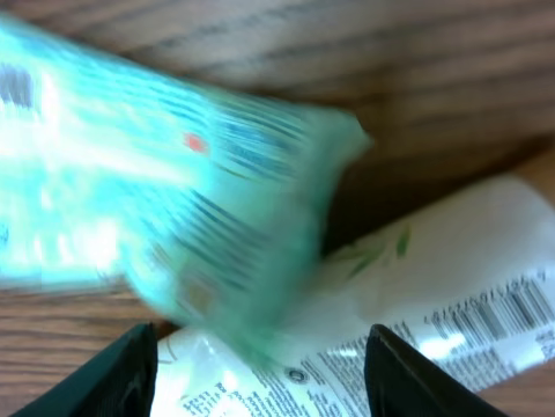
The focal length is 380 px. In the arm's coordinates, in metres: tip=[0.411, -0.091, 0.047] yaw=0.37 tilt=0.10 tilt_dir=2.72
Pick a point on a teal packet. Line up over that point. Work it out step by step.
Teal packet: pixel (125, 174)
Spot straight below the gripper: (265, 290)
Offset right in the picture: about -0.048 m
Offset up in the picture: about 0.032 m
Picture right, in the arm's axes = (cos(yaw), sin(yaw)) = (cos(0.37), sin(0.37)) = (0.932, 0.362)
Picture up, in the arm's axes = (-sin(yaw), cos(yaw)) = (-0.362, 0.932)
Move = offset right * picture right + offset up * picture up = -0.048 * (0.932, 0.362) + 0.032 * (-0.362, 0.932) = (-0.056, 0.012) m
New position = tip + move = (0.411, -0.091) + (-0.056, 0.012) = (0.355, -0.079) m
Distance to move = sqrt((-0.056)^2 + 0.012^2) = 0.057 m
Lined up to begin with (within 0.02 m)? 0.057 >= 0.02, so no
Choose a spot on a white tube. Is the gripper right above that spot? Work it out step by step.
White tube: pixel (449, 313)
Spot straight below the gripper: (265, 290)
Offset right in the picture: about 0.051 m
Offset up in the picture: about 0.004 m
Picture right, in the arm's axes = (cos(yaw), sin(yaw)) = (cos(0.37), sin(0.37)) = (0.932, 0.362)
Picture up, in the arm's axes = (-sin(yaw), cos(yaw)) = (-0.362, 0.932)
Move = offset right * picture right + offset up * picture up = 0.051 * (0.932, 0.362) + 0.004 * (-0.362, 0.932) = (0.046, 0.022) m
New position = tip + move = (0.411, -0.091) + (0.046, 0.022) = (0.457, -0.069) m
Distance to move = sqrt(0.046^2 + 0.022^2) = 0.051 m
Lined up (within 0.02 m)? 0.051 >= 0.02, so no
